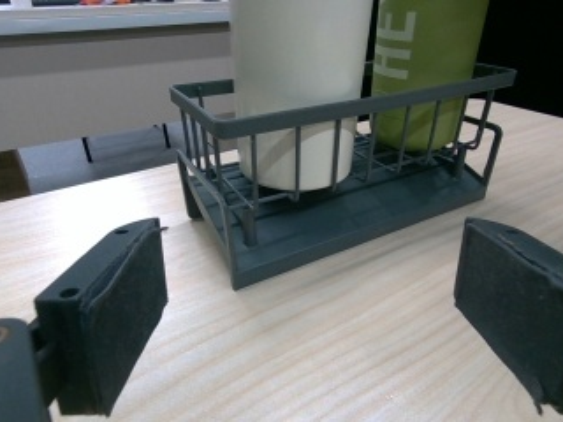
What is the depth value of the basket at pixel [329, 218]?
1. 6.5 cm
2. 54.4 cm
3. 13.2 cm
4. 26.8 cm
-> 4. 26.8 cm
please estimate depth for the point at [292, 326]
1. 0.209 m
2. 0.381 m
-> 1. 0.209 m
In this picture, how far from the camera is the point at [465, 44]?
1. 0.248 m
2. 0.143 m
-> 1. 0.248 m
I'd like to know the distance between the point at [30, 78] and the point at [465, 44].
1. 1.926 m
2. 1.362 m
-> 2. 1.362 m
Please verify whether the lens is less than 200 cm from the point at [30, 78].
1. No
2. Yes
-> 2. Yes
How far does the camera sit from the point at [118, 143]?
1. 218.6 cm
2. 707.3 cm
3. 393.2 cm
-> 1. 218.6 cm
